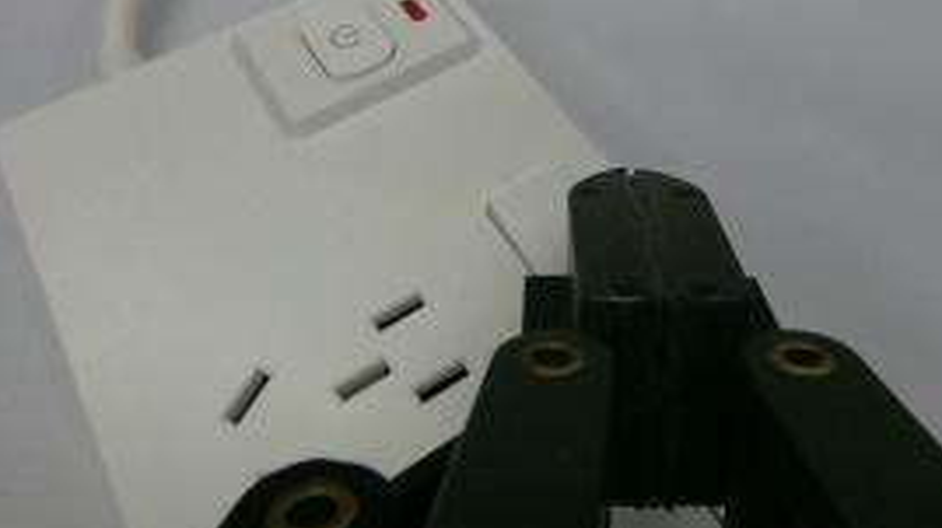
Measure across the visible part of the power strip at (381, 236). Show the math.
True size ≈ 8.3 cm
Endpoints: (71, 368), (593, 147)
Size in pixels = √((593 - 71)² + (368 - 147)²) = 567 px
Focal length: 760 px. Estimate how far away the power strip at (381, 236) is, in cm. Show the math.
Distance = focal length × true size / size in pixels = 760 × 8.3 / 567 = 11.1 cm
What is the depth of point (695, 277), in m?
0.08
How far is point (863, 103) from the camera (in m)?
0.17
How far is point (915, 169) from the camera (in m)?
0.15
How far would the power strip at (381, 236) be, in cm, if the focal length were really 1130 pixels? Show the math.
Distance = focal length × true size / size in pixels = 1130 × 8.3 / 567 = 16.5 cm
